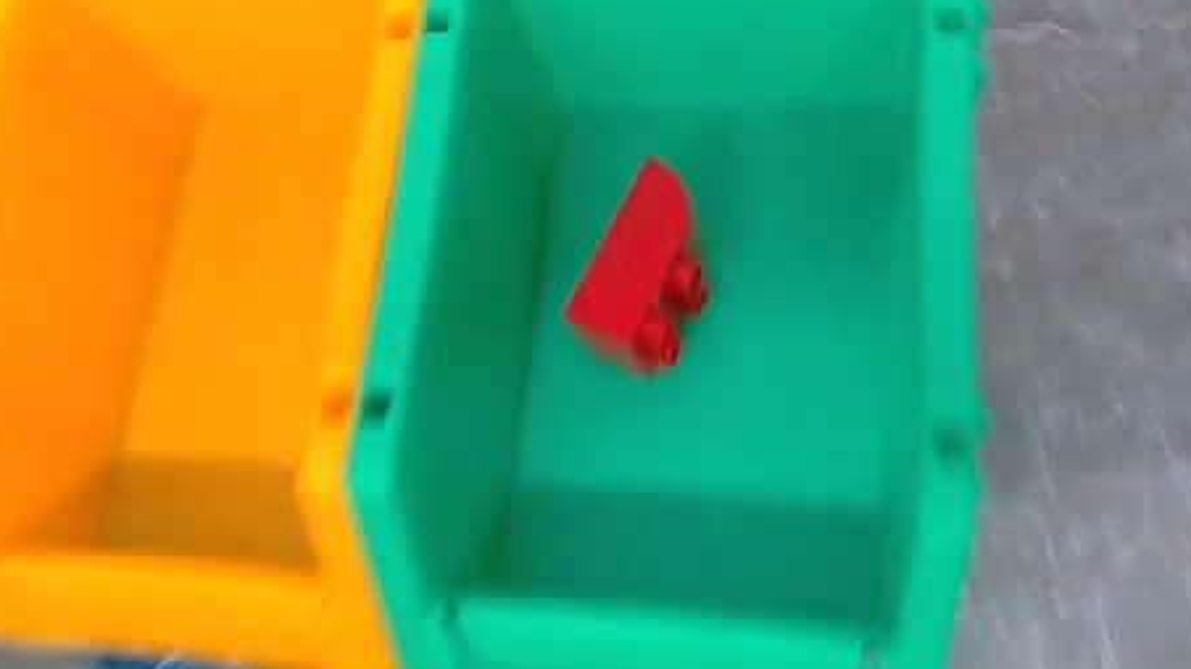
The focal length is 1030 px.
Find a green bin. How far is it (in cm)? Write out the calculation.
Position in the image: (660, 643)
Endpoints: (387, 250), (973, 316)
Span in the image = √((973 - 387)² + (316 - 250)²) = 590 px
Actual span ≈ 12.0 cm
Depth = focal length · actual span / span in the image = 1030 · 12.0 / 590 = 20.9 cm
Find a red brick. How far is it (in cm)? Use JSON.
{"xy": [641, 269], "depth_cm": 25.5}
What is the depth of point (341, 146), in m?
0.31
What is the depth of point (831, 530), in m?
0.26
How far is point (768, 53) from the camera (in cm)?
26.6
